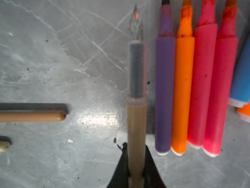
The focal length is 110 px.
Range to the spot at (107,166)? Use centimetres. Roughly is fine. Roughly 13 cm.
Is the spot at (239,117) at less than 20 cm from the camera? Yep.
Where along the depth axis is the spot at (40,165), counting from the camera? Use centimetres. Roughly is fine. Roughly 14 cm.
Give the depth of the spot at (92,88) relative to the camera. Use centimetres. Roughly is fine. Roughly 10 cm.
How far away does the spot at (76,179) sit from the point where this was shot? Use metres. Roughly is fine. Roughly 0.14 m.
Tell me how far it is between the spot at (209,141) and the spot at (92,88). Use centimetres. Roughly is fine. Roughly 12 cm.
